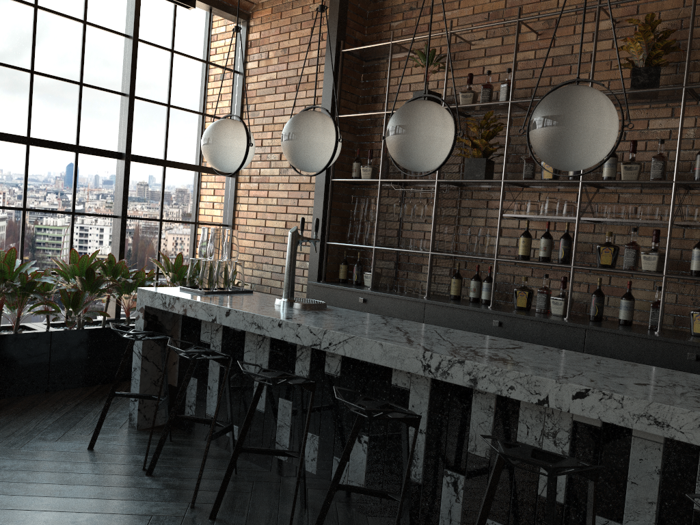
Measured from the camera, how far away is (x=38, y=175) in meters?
4.85

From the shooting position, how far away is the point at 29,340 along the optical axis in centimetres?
435

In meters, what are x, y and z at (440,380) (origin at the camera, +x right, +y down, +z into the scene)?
(0.40, 0.52, 2.65)

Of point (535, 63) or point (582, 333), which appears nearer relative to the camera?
point (582, 333)

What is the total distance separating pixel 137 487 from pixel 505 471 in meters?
1.82

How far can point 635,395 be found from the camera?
199 centimetres

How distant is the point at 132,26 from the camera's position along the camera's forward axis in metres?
5.26

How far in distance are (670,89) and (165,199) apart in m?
4.25

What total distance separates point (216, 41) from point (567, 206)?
382 cm

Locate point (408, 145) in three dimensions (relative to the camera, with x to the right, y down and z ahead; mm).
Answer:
(268, -535, 2780)

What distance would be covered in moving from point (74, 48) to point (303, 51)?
6.47ft

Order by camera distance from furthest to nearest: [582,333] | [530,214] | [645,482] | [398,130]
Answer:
[530,214] > [582,333] > [398,130] > [645,482]

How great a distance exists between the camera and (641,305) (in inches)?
162

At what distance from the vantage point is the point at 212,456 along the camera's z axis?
11.5ft

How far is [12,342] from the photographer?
4.26 metres

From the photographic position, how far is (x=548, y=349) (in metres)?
2.77

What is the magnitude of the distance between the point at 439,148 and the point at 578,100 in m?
0.67

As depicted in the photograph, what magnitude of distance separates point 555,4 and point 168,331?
12.0 feet

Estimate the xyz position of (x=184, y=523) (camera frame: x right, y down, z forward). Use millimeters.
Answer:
(-737, 1168, 2707)

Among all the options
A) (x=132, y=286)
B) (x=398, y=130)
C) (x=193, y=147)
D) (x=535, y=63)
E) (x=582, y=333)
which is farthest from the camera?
(x=193, y=147)

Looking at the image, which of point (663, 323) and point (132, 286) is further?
point (132, 286)

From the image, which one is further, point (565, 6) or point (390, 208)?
point (390, 208)

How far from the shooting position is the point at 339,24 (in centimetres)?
541
